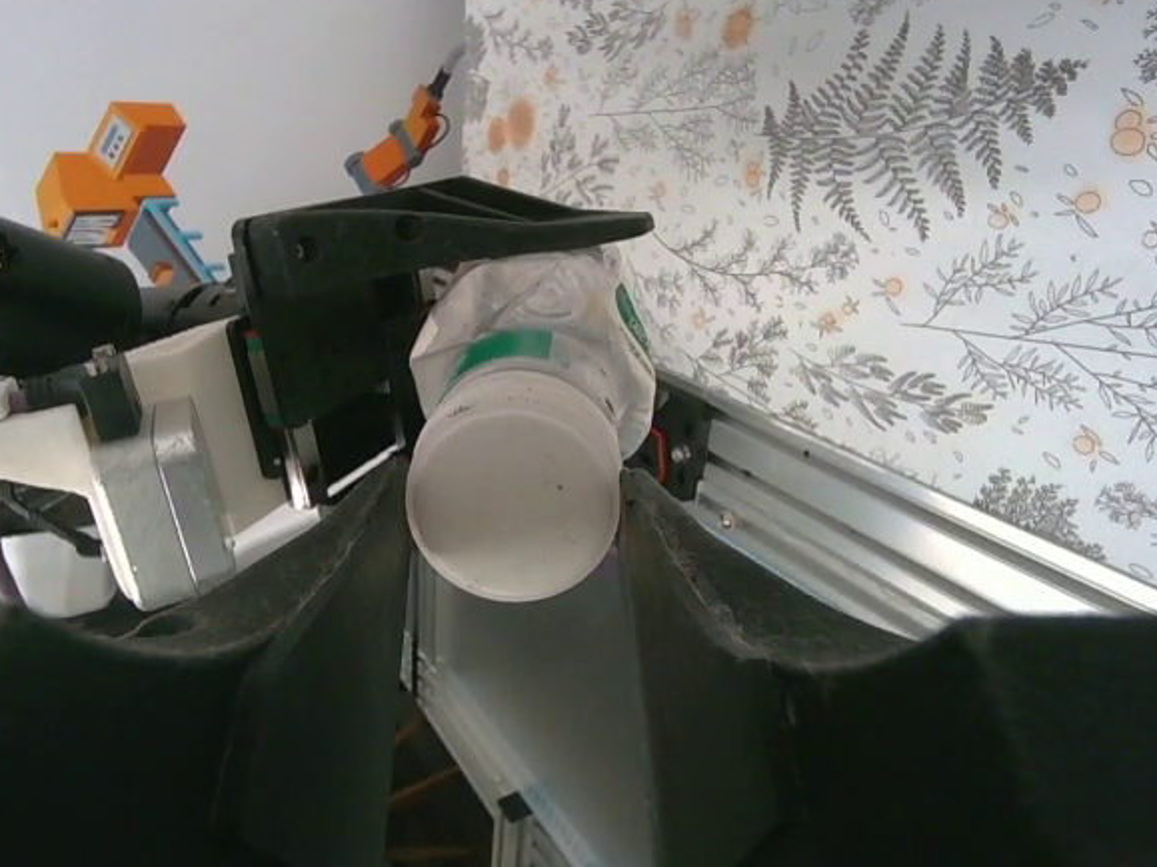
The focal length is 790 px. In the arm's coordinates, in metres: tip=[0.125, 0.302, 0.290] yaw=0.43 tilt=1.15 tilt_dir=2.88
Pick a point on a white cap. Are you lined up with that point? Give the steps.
White cap: at (510, 510)
Spot straight below the gripper: (518, 485)
Error right in the image ≈ 0.005 m
Error up in the image ≈ -0.003 m
Image right, in the arm's axes = (cos(yaw), sin(yaw)) = (cos(0.43), sin(0.43)) = (0.909, 0.417)
Image up, in the arm's axes = (-sin(yaw), cos(yaw)) = (-0.417, 0.909)
Move = error right * image right + error up * image up = 0.005 * (0.909, 0.417) + (-0.003) * (-0.417, 0.909) = (0.006, -0.001) m
Goal = tip + move = (0.125, 0.302) + (0.006, -0.001) = (0.131, 0.301) m
Length of the move = sqrt(0.006^2 + (-0.001)^2) = 0.006 m
Lined up (within 0.02 m)? 0.006 < 0.02, so yes
